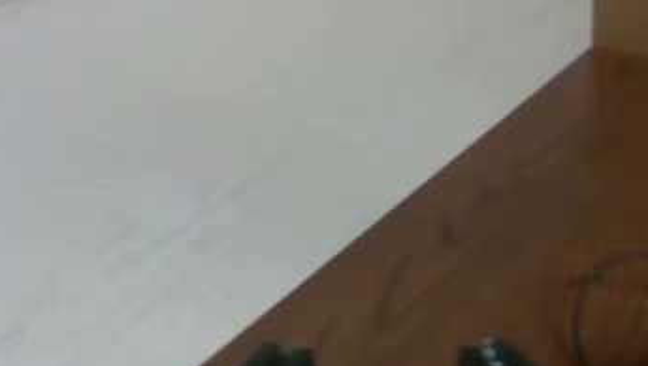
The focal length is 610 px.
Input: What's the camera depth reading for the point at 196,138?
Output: 524mm
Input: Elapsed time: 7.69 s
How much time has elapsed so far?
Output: The elapsed time is 7.69 s.
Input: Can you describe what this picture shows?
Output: It is a blurry close view of a brown wood-grain surface beside a large plain white area, with a thin dark cable-like loop at the right and the dark tips of what look like gripper fingers at the bottom edge.
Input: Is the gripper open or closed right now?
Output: The gripper looks open, with a gap between its two dark tips.
